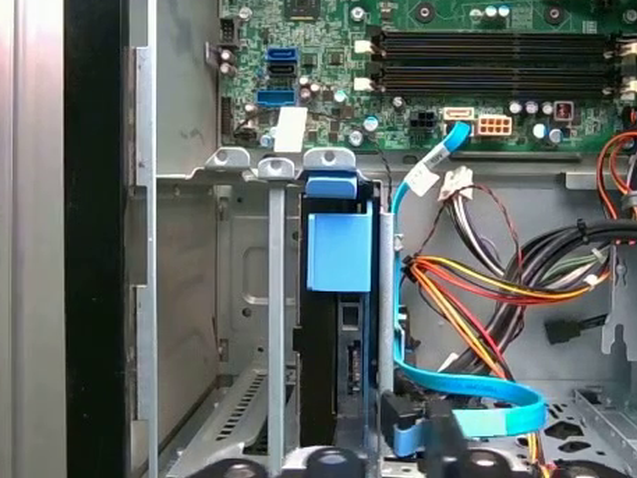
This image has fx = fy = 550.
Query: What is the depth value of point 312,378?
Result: around 195 mm
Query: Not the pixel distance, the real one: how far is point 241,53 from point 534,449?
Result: around 260 mm
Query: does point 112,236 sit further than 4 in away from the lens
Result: yes
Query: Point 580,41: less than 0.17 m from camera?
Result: no
